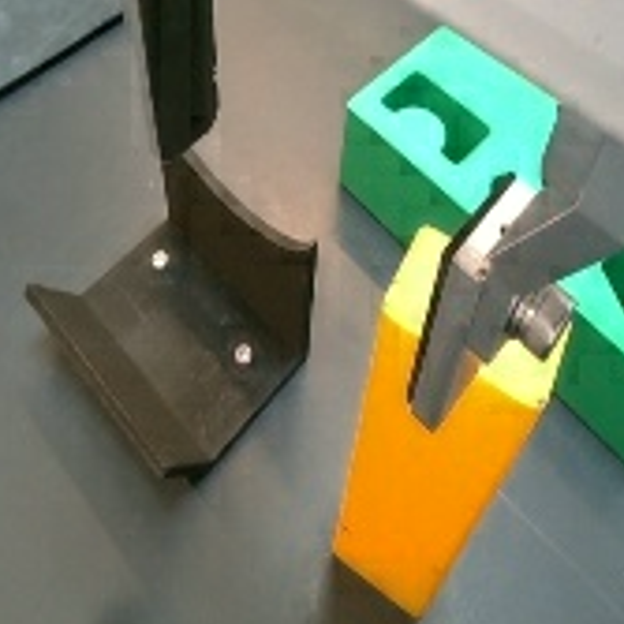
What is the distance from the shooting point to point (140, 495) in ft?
0.976

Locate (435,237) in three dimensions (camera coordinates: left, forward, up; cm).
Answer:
(-3.8, 18.7, 1.7)

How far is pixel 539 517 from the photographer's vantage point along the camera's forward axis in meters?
0.309

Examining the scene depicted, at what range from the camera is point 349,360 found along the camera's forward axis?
34.6 cm

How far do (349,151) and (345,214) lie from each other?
3.1 cm

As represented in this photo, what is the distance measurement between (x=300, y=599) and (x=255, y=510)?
0.136 feet

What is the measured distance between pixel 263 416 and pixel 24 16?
0.351 m

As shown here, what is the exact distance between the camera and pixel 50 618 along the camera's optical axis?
0.868 ft

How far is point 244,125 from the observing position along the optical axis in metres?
0.436

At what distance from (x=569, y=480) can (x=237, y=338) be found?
19.2 centimetres

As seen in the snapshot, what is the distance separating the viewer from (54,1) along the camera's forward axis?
493 mm

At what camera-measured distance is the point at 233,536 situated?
29.1 cm

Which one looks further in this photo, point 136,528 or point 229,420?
point 229,420

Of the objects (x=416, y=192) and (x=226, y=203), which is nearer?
(x=226, y=203)

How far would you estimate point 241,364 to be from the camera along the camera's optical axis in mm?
326

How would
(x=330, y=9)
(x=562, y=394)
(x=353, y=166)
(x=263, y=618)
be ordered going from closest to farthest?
(x=263, y=618) → (x=562, y=394) → (x=353, y=166) → (x=330, y=9)

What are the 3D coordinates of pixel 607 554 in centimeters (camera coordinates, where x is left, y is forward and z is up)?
(-15.0, 30.1, -9.3)

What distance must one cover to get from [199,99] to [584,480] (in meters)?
0.262

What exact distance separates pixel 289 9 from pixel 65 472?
350 mm

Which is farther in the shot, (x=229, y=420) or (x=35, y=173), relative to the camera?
(x=35, y=173)

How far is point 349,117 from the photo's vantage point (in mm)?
379

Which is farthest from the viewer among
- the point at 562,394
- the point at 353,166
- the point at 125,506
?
the point at 353,166

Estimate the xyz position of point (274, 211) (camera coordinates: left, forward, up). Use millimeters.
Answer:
(26, 398, 51)
